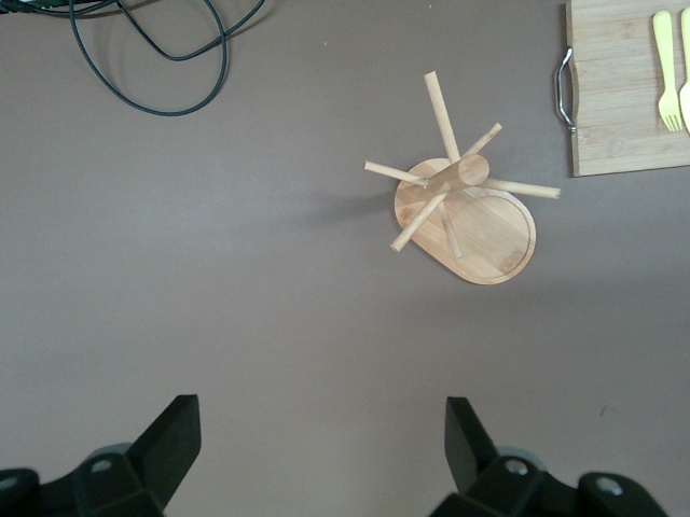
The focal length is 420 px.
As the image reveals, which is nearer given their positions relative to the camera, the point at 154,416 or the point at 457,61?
the point at 457,61

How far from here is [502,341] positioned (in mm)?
630

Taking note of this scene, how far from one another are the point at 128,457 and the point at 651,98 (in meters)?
0.71

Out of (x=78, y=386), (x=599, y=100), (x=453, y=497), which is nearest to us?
(x=453, y=497)

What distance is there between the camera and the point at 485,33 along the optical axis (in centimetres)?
58.3

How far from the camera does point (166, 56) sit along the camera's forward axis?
60.0 centimetres

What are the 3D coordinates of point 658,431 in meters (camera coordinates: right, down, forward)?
(0.476, 0.259, 0.638)

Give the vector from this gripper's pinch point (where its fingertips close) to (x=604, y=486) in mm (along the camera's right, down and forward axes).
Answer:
(70, -10, -68)

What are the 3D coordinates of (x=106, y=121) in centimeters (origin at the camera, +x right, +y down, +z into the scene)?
(-35.8, -21.0, 61.3)

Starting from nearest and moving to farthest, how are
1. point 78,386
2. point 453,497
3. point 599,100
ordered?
point 453,497 < point 599,100 < point 78,386

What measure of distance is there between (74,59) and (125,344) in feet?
1.41

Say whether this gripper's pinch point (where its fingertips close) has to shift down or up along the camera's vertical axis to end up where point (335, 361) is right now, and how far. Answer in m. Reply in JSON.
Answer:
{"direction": "down", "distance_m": 0.089}

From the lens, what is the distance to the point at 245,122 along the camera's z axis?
607mm

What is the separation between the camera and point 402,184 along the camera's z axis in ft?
1.97

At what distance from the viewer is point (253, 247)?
62.6 cm

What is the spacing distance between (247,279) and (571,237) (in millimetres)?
485

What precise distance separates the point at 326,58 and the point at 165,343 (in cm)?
48.9

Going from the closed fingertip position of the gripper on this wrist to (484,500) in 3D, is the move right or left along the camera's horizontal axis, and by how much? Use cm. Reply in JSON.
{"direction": "right", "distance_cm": 4.0}

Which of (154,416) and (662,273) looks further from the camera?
(154,416)

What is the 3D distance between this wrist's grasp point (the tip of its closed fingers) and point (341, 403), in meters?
0.51

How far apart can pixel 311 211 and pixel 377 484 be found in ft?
1.45

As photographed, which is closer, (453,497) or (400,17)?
(453,497)

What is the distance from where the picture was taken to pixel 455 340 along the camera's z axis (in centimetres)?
63.3

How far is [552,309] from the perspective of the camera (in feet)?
2.04

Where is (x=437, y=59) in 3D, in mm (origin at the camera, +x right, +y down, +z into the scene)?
(126, -288, 589)

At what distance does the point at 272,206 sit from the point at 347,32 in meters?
0.27

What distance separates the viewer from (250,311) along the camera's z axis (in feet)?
2.09
